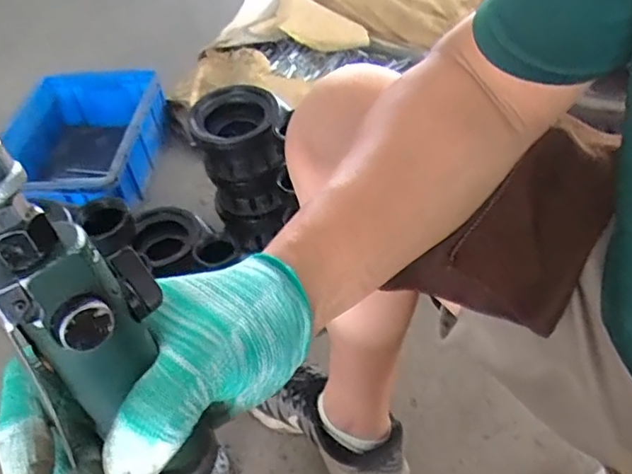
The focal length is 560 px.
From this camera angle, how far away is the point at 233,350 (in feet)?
0.760

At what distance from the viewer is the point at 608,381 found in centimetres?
40.5

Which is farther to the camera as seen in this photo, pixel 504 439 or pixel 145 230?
pixel 145 230

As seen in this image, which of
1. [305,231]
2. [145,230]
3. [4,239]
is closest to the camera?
[4,239]

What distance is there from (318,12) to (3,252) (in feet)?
3.974

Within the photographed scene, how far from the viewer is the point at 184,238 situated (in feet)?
3.380

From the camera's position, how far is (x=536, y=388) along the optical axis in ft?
1.574

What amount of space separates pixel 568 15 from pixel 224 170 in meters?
0.661

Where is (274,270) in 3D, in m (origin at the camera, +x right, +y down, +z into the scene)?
(-0.021, 0.017, 0.281)

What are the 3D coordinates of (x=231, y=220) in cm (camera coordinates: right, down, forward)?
(-15.4, -3.0, 100.9)

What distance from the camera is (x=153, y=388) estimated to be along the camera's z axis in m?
0.207

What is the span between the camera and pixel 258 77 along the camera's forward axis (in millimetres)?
1206

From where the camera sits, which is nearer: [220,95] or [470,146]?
[470,146]

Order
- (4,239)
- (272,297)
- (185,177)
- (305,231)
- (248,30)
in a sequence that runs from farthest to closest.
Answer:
(248,30) > (185,177) > (305,231) > (272,297) > (4,239)

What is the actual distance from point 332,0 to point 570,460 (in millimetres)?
1040

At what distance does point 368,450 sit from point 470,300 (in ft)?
0.981

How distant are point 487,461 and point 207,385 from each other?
640 millimetres

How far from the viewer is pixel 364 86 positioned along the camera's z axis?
0.469 meters

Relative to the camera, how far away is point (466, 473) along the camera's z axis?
73.6cm

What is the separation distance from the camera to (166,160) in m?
1.213

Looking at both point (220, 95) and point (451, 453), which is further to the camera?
point (220, 95)

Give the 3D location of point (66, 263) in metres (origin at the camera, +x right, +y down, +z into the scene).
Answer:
(-0.084, 0.009, 0.185)

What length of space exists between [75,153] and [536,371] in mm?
1111
